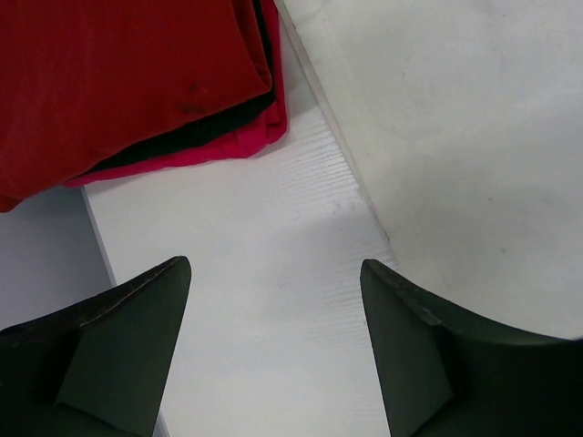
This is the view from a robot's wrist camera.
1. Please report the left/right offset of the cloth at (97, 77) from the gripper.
3.9 inches left.
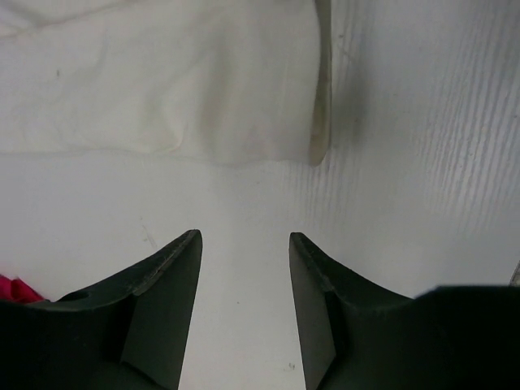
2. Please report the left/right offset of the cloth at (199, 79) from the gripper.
1.4 inches left.
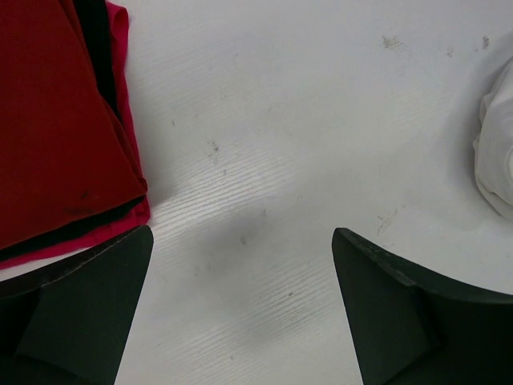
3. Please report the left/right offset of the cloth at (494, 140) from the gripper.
7.8 inches right.
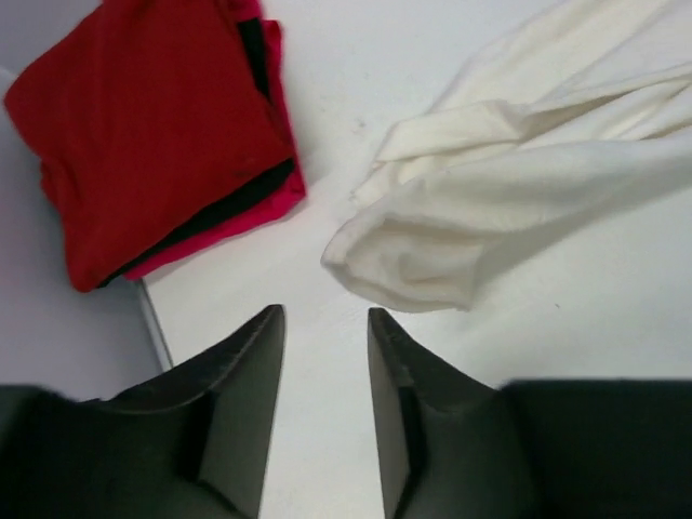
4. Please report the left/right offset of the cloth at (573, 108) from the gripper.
7.3 inches right.
